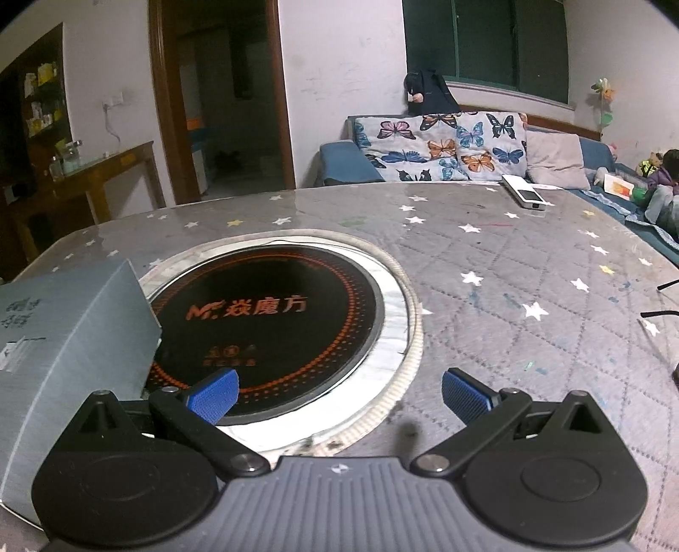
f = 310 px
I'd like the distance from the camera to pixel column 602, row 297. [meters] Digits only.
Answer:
0.230
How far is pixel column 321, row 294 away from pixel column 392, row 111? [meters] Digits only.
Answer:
1.964
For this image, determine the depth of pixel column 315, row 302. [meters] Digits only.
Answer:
0.266
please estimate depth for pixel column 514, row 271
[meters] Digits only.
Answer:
0.277
